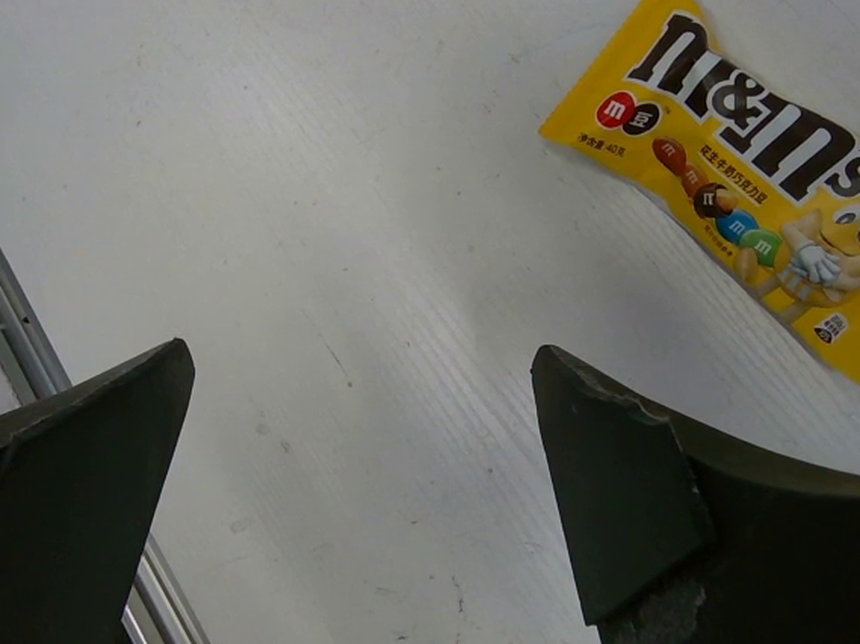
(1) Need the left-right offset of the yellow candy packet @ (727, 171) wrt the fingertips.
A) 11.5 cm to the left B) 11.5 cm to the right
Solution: B
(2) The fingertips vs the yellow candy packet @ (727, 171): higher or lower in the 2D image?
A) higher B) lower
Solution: B
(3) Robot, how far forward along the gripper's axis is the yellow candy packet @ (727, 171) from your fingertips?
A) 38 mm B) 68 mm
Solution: B
